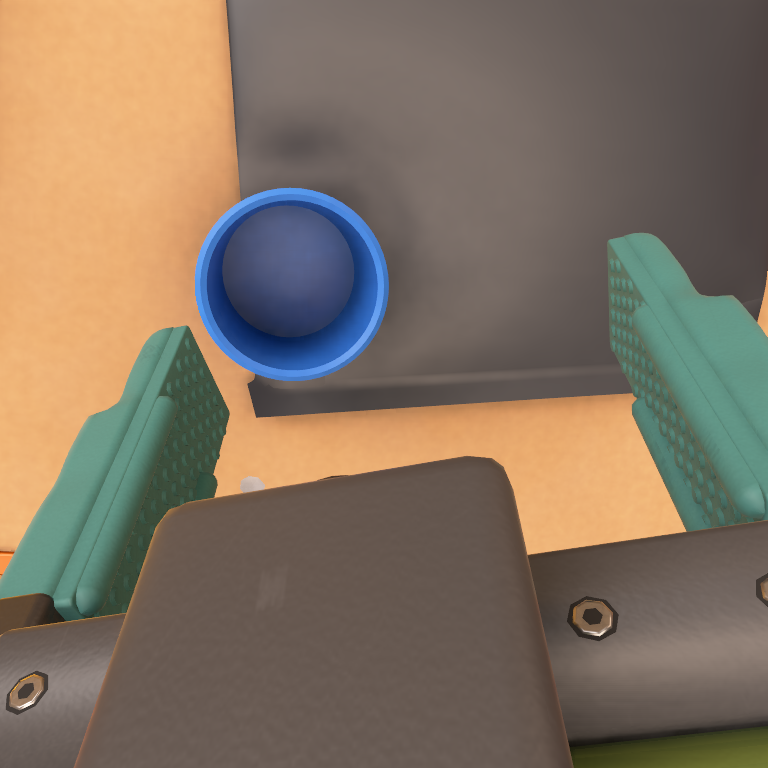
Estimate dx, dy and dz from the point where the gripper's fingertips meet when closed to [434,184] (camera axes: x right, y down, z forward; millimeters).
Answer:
(17, -73, 129)

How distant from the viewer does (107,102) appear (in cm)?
26.9

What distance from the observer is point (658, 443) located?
0.12 meters

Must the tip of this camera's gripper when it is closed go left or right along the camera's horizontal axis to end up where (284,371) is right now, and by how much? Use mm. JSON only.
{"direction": "left", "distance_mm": 40}

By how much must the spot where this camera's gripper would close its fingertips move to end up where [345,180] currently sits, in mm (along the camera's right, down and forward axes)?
(-21, -75, 128)

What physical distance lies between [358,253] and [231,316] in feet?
0.19

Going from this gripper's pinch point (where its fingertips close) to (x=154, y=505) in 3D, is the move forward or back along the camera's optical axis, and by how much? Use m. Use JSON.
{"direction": "back", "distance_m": 0.034}

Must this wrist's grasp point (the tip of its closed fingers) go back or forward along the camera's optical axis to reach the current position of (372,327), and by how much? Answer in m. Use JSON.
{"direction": "forward", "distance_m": 0.086}

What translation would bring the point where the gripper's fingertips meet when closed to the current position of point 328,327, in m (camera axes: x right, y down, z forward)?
(-0.028, -0.013, 0.134)

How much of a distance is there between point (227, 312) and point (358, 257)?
0.06m

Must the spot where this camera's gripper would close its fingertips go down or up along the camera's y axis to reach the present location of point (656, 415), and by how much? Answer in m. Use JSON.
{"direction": "down", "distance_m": 0.018}

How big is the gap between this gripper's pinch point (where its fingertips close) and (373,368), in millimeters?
154

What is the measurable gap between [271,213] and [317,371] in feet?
0.26

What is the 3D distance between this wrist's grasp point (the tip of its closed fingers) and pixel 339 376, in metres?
0.15

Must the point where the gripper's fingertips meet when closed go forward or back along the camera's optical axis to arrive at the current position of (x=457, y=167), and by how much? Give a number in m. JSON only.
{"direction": "forward", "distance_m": 0.127}

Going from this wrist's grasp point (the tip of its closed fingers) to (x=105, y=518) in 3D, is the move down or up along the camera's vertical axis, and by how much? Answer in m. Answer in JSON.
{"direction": "down", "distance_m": 0.034}

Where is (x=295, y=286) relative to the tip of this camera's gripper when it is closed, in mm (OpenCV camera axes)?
(-42, -30, 132)

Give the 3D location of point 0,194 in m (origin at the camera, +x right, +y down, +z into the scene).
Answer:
(-0.155, -0.077, 0.271)

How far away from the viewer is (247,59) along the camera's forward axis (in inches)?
10.47

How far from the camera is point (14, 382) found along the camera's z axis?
0.955 ft
